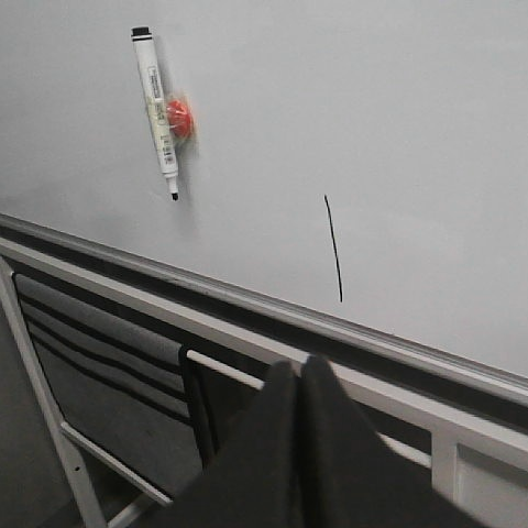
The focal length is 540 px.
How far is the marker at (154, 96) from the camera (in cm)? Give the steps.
Actual size ~ 13.5 cm
Endpoints: (140, 26), (176, 199)
Apparent size = sqrt((176 - 140)**2 + (199 - 26)**2) = 177 px
Distance = focal length * actual size / apparent size = 540 * 13.5 / 177 = 41.2 cm
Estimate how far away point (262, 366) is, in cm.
51.8
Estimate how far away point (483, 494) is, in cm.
40.9
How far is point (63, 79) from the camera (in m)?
0.53
